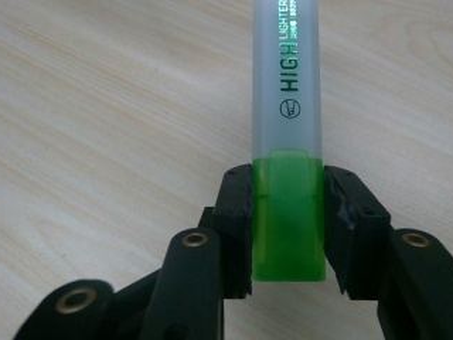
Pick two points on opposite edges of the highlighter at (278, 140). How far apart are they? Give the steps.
Physical span ≈ 2.2 cm
Endpoints: (252, 140), (320, 140)
Span in the image = 320 − 252 = 68 px
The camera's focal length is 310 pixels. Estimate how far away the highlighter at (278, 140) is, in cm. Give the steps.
Depth = focal length × physical span / span in the image = 310 × 2.2 / 68 = 10.0 cm
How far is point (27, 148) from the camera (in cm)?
16.1
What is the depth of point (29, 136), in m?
0.163
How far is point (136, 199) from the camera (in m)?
0.150
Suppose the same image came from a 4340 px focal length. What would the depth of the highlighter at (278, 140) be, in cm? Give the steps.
Depth = focal length × physical span / span in the image = 4340 × 2.2 / 68 = 140.4 cm
